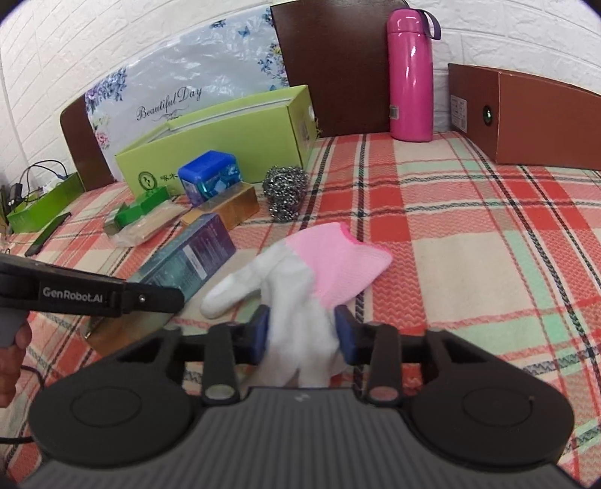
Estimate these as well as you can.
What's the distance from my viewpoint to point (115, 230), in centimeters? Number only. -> 32.1
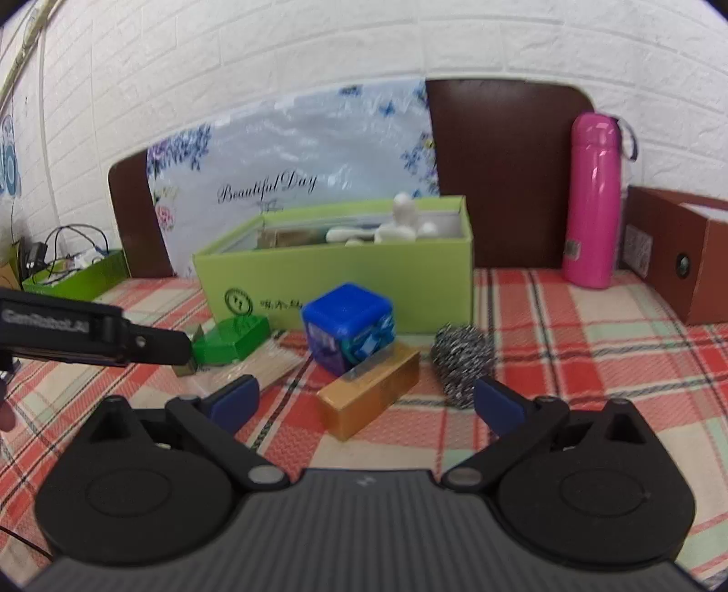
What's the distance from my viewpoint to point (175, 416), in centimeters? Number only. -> 7.3
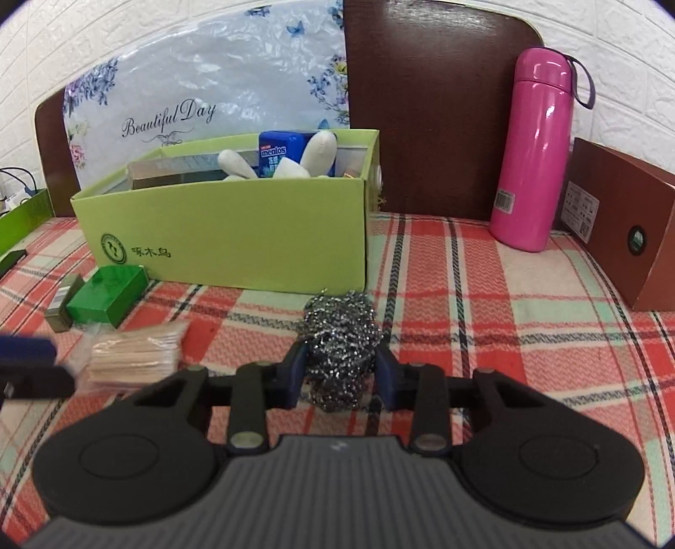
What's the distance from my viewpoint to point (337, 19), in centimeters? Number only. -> 23.8
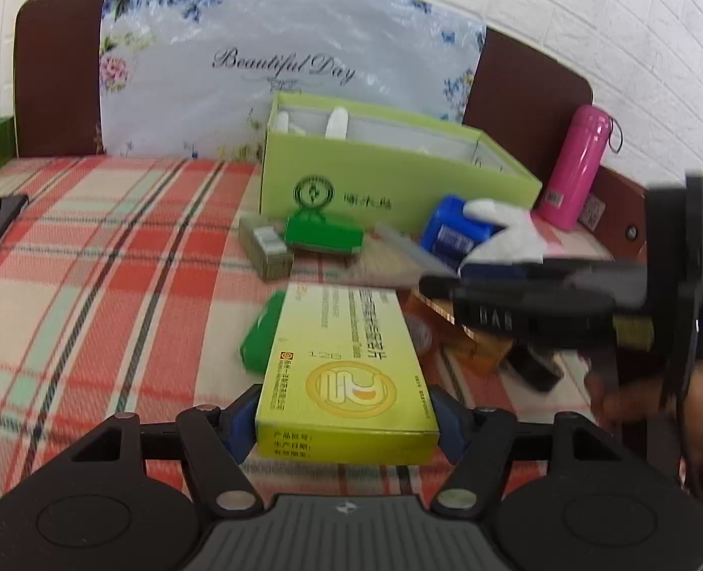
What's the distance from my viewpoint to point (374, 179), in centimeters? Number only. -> 32.5
